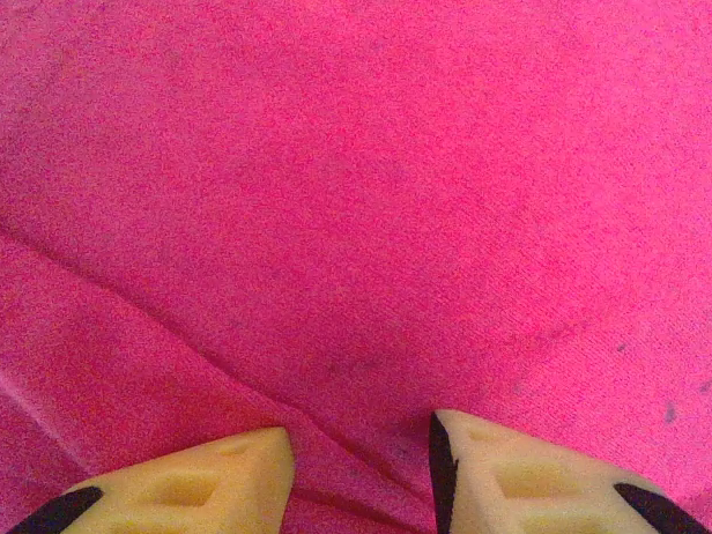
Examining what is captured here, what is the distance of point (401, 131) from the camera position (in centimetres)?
8.1

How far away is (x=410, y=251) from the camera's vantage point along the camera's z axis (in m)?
0.086

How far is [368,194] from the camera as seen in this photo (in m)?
0.082

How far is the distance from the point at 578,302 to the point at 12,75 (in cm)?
10.8

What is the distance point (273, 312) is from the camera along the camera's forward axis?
0.278 feet

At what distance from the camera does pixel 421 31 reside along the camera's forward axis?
7.9cm

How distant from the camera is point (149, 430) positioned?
0.271 feet

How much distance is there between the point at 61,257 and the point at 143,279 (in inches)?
0.60

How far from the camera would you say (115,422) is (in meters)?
0.081

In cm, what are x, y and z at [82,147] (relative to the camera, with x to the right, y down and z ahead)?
(-4.6, -2.0, 7.5)

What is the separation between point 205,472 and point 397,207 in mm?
54

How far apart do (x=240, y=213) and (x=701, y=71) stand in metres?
0.094

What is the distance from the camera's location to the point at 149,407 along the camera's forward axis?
0.082 metres

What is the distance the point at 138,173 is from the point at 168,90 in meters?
0.015

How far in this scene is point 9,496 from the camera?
8.4 cm

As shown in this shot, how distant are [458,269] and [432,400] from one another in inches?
1.08

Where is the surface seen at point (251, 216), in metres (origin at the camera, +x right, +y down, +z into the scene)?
(-0.019, -0.009, 0.081)

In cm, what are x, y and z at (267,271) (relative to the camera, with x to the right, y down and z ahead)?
(-1.6, 0.1, 8.3)
